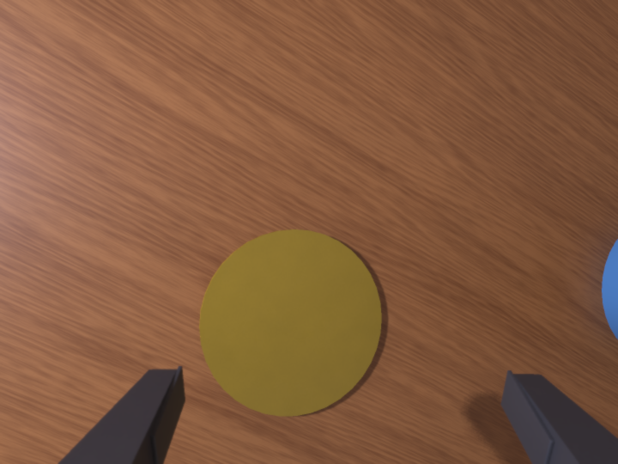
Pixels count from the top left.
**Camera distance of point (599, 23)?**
286 mm

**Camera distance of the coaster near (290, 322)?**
234 mm

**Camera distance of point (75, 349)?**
213 mm

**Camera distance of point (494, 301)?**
268 mm

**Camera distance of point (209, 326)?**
224 mm

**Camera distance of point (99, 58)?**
215 mm

